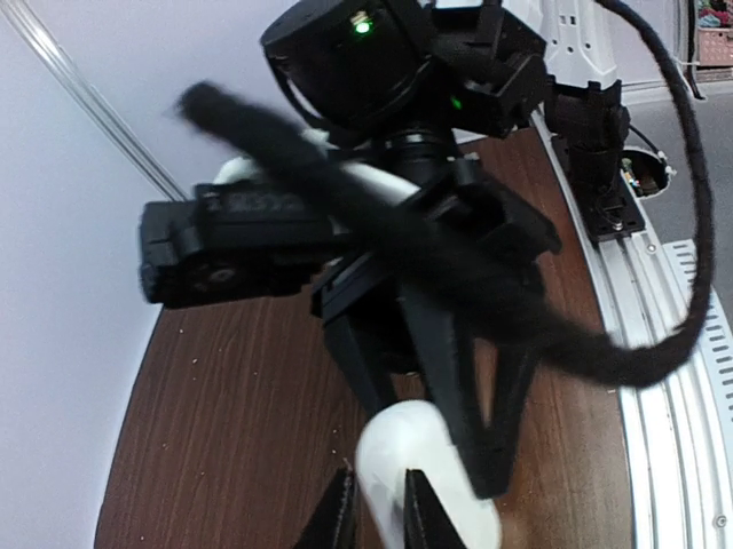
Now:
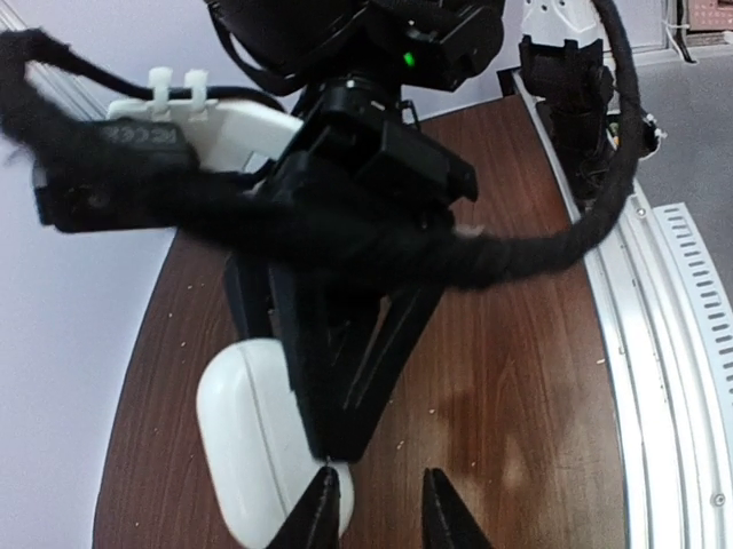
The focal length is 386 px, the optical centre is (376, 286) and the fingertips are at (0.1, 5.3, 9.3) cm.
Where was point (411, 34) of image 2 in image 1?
[468, 86]
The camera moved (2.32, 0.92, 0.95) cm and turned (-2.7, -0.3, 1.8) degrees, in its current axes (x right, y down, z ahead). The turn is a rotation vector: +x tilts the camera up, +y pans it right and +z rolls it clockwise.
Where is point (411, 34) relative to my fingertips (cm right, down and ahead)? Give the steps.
In image 1: (468, 86)
Lens distortion: too large to triangulate
Estimated depth ≈ 16.9 cm
Right of the camera ≈ 1.8 cm
Down from the camera ≈ -12.9 cm
From the fingertips = (right, down, depth) - fingertips = (1.8, -12.9, 16.9) - (0.1, 5.3, 9.3) = (1.7, -18.2, 7.6) cm
Between the fingers? no
